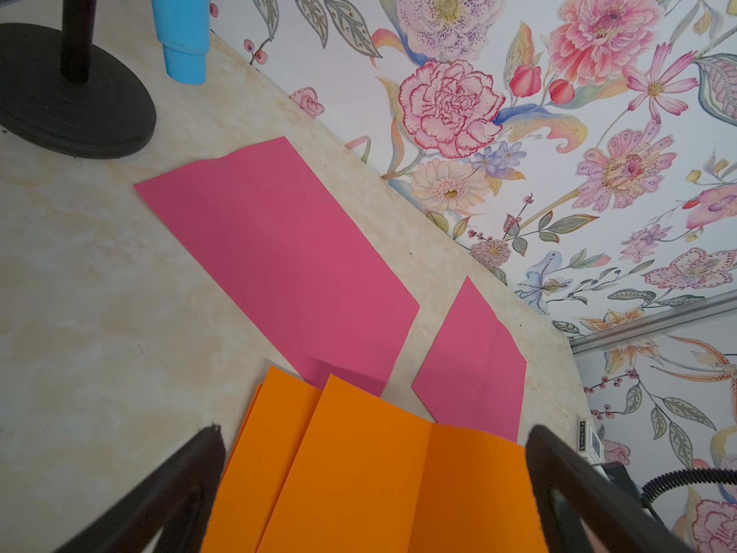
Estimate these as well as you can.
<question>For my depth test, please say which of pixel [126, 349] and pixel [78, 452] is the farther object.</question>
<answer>pixel [126, 349]</answer>
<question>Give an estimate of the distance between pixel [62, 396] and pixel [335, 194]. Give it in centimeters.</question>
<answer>33.4 cm</answer>
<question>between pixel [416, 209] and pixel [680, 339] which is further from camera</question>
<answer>pixel [680, 339]</answer>
